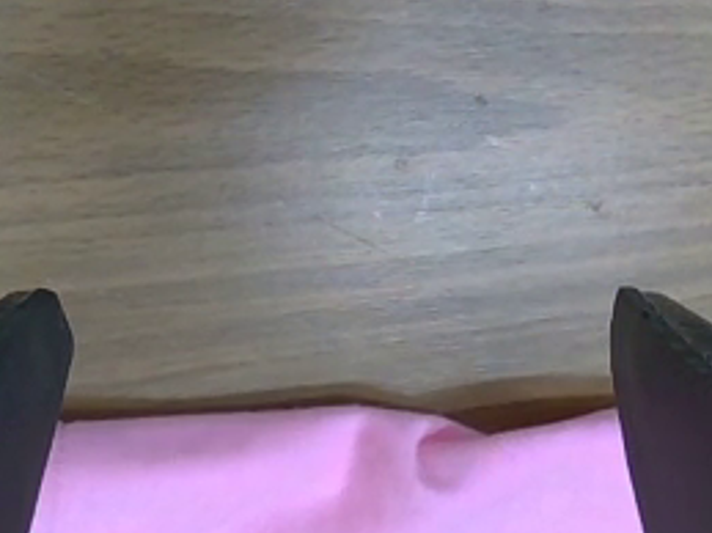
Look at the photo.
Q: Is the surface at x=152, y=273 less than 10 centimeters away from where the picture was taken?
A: No.
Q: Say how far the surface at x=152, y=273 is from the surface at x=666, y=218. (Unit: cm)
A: About 11.3 centimeters, straight-line.
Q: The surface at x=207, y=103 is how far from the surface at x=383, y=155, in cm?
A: Around 3.7 centimeters.
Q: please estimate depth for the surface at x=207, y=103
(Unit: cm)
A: I'd estimate 20.3 centimeters.
